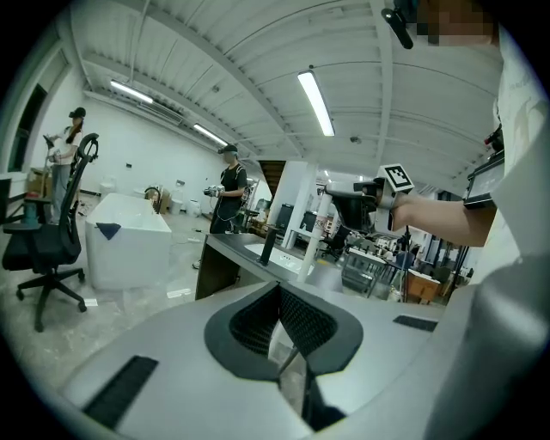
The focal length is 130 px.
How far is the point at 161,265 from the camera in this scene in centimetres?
94.3

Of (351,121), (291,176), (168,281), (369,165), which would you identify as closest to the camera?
(168,281)

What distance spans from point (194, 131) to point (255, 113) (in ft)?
7.59

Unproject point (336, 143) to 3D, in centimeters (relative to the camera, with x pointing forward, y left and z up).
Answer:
(252.6, -136.9, 168.7)

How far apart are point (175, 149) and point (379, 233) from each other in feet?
15.70

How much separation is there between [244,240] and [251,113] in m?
2.80

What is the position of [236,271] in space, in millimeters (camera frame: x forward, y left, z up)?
(1147, 362, -499)

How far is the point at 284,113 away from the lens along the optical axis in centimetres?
208.0

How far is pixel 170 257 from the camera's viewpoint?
4.713 feet

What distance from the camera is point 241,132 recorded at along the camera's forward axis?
321.4cm

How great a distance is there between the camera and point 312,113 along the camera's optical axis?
6.244 ft

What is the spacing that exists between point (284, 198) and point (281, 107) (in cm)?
230.0

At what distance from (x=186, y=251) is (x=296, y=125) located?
10.284 feet

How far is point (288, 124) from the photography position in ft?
7.89

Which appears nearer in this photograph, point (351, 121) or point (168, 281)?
point (168, 281)

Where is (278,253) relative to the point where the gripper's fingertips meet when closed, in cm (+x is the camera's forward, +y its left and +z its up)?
(84.7, -1.2, -20.9)

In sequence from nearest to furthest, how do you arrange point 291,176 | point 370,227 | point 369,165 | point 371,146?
point 370,227
point 371,146
point 369,165
point 291,176

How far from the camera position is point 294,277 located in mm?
570

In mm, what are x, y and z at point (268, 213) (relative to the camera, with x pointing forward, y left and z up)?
(4014, 210, 170)

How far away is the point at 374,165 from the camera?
242.7 cm

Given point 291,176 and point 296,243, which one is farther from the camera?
point 291,176

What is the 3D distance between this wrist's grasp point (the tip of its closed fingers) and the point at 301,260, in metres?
0.84

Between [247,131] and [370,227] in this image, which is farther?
[247,131]

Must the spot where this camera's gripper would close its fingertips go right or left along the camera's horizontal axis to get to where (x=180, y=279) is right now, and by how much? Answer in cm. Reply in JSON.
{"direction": "left", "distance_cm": 103.6}

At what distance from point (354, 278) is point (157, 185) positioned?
5555 millimetres

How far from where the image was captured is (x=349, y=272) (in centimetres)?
245.1

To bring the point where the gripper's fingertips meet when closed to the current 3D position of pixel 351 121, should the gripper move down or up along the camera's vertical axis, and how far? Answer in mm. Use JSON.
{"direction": "up", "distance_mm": 1706}
